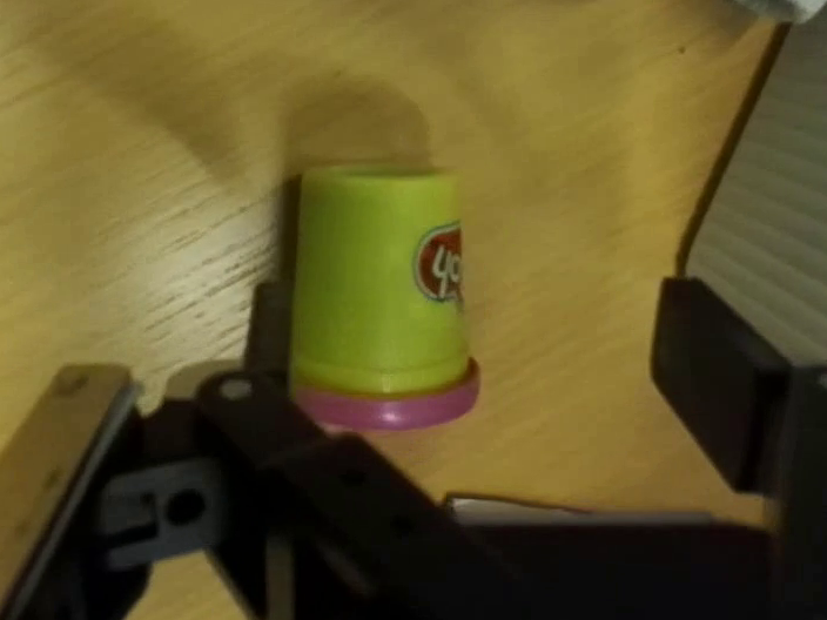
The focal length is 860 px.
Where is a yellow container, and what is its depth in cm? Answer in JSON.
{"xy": [378, 283], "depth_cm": 18.4}
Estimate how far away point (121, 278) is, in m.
0.216
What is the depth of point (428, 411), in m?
0.188
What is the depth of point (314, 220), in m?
0.192
